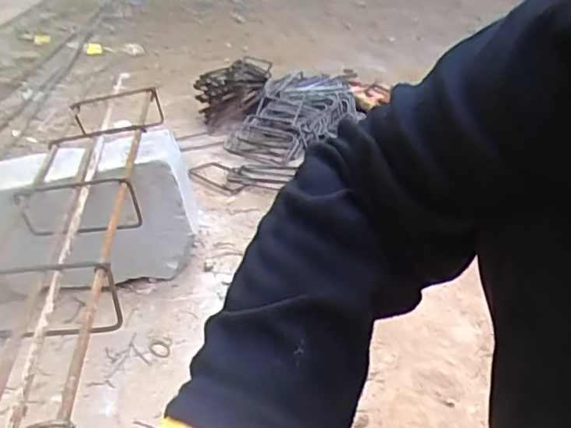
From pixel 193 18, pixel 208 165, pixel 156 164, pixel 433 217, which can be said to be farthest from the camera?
pixel 193 18

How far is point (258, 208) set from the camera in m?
1.03

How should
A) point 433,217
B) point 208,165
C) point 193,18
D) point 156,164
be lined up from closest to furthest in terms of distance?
point 433,217 < point 156,164 < point 208,165 < point 193,18

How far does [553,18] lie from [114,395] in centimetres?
61.0

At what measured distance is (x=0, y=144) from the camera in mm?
1355

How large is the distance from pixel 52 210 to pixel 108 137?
0.506ft

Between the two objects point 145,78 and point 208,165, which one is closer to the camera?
point 208,165

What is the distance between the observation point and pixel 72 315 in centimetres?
81.1

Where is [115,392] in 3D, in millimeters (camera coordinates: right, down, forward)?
(-194, 204, 676)

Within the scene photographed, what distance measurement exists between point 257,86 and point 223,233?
431 mm

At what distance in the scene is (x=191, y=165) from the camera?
3.830 ft

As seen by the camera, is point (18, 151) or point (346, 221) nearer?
point (346, 221)

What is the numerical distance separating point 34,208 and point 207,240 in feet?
0.94

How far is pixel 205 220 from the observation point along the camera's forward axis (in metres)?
0.99

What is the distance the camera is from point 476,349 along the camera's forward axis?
682 millimetres

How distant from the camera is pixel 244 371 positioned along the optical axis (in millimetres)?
270

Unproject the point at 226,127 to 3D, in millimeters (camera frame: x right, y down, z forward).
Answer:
(-125, -184, 1264)

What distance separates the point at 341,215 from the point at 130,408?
1.526 ft

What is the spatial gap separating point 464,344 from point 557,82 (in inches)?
20.57

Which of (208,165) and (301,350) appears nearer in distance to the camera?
(301,350)

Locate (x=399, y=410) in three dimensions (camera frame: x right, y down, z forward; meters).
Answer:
(0.117, 0.201, 0.606)

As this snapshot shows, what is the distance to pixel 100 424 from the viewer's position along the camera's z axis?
0.64 meters

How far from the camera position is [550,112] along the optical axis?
211 millimetres
